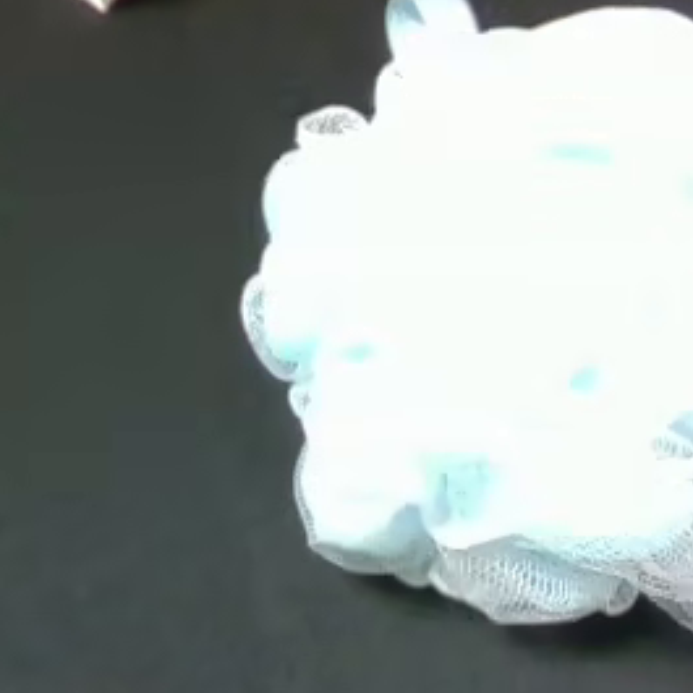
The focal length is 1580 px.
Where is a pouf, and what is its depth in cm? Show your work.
Position in the image: (558, 317)
Edges: (521, 623), (584, 14)
Size in the image = √((584 − 521)² + (623 − 14)²) = 612 px
Actual size ≈ 13.8 cm
Depth = focal length × actual size / size in the image = 1580 × 13.8 / 612 = 35.6 cm
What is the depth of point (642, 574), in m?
0.35
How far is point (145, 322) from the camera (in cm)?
43.7
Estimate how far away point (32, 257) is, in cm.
44.5
